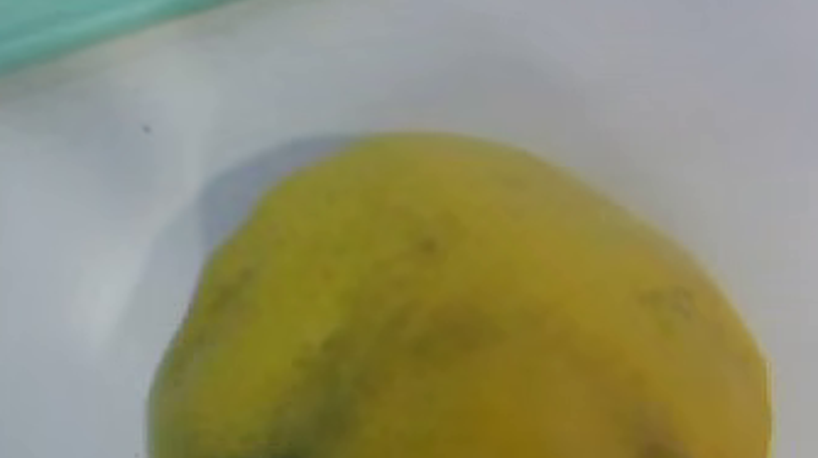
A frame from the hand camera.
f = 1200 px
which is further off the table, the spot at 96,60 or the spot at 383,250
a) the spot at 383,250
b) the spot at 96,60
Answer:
a
